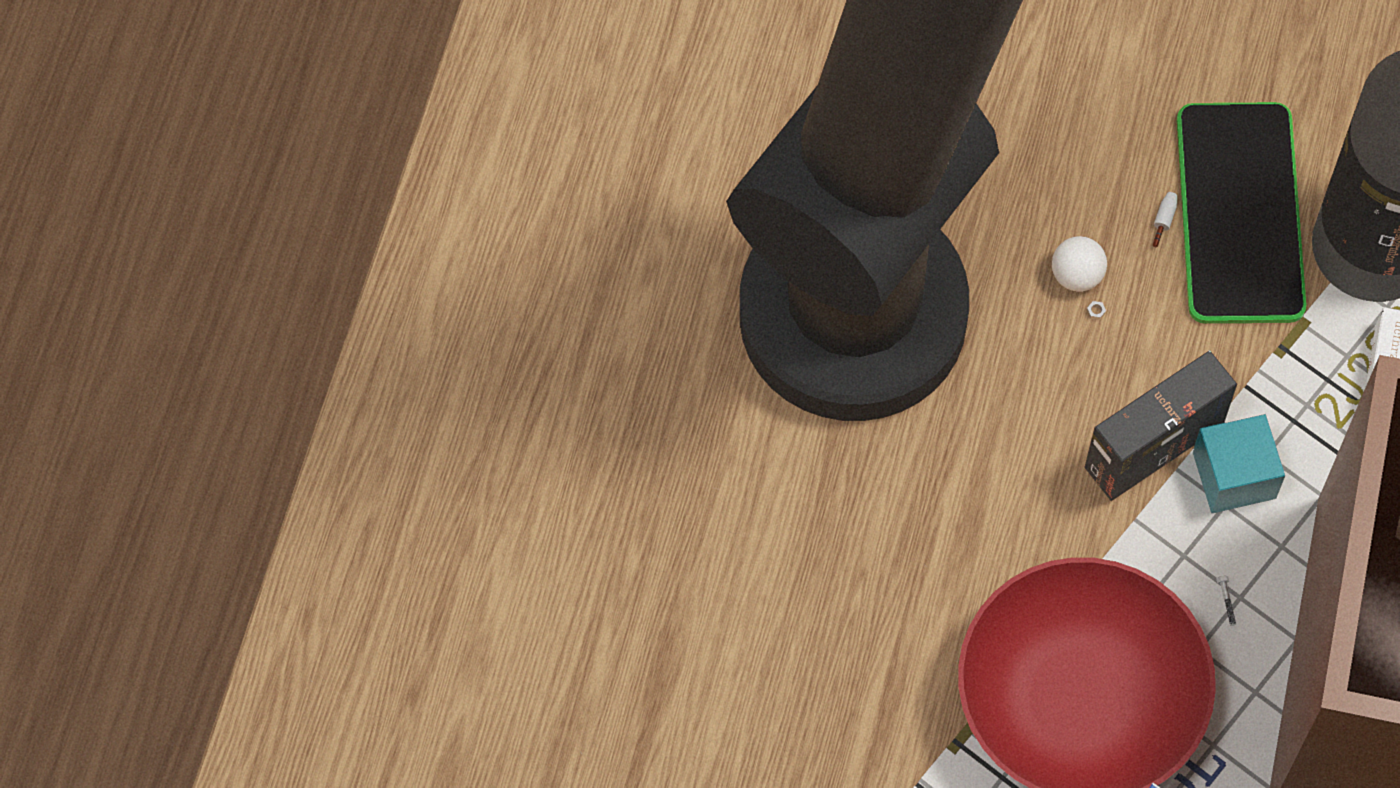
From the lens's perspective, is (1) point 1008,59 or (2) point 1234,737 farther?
(1) point 1008,59

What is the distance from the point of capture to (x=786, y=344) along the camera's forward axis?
6.996ft

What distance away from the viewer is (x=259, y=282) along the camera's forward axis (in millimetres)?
3207

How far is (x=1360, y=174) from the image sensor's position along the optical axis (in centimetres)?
205.1

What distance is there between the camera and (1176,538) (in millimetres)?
2119

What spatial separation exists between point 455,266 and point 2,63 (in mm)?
1223

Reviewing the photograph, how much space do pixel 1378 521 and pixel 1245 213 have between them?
0.211 meters

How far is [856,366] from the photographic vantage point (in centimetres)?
212.7

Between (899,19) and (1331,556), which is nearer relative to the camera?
(899,19)

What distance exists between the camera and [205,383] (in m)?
3.171

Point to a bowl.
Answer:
(1086,677)

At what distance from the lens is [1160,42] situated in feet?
7.360

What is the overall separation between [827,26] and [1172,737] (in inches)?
19.81

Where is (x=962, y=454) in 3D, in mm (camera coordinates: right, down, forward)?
(155, 36, 2143)

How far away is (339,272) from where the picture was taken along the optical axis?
3.210 metres

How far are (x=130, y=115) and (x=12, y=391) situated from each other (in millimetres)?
282

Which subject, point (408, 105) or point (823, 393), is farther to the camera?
point (408, 105)

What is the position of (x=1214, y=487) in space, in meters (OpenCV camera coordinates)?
(0.298, 0.054, 2.100)

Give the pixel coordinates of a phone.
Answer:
(1240, 213)
